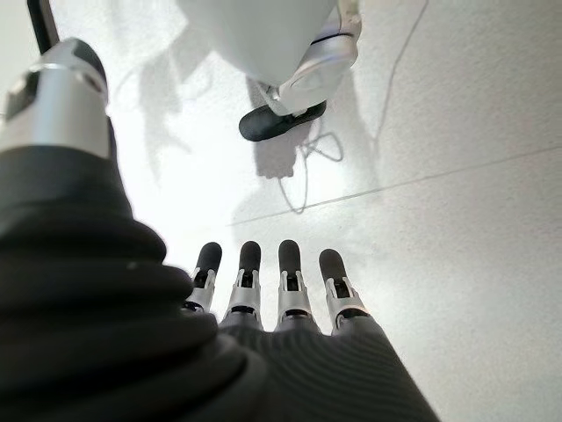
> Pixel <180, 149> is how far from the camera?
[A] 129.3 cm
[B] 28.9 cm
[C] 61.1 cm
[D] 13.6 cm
C
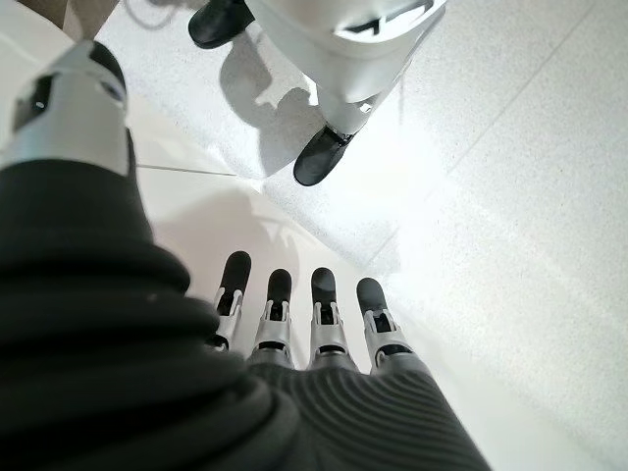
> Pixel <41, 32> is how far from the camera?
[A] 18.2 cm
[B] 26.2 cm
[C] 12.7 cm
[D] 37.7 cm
D
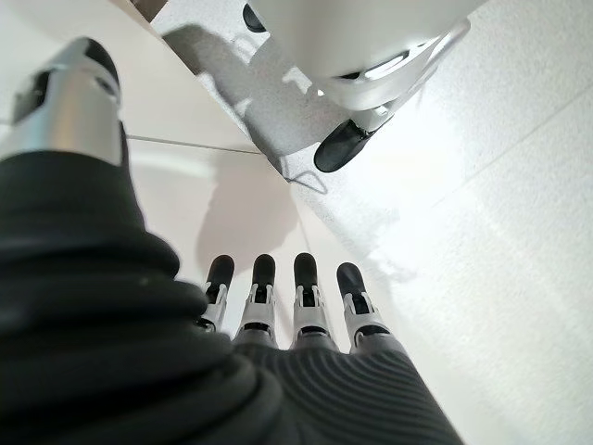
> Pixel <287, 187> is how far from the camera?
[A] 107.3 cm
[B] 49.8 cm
B
